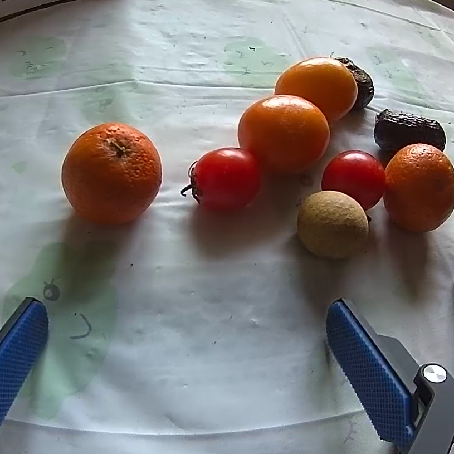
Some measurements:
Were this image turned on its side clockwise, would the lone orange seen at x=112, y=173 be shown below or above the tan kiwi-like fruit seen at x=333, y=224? above
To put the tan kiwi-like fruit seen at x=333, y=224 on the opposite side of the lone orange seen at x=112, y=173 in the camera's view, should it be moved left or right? left
